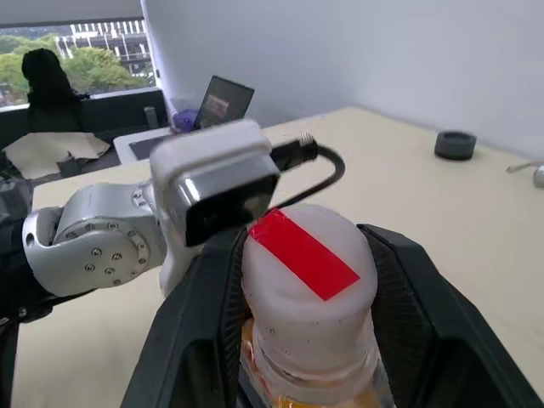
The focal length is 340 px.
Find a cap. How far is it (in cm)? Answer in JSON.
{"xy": [306, 272], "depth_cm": 8.0}
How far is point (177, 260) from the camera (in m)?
0.166
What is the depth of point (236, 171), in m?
0.129
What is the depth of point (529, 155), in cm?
58.8
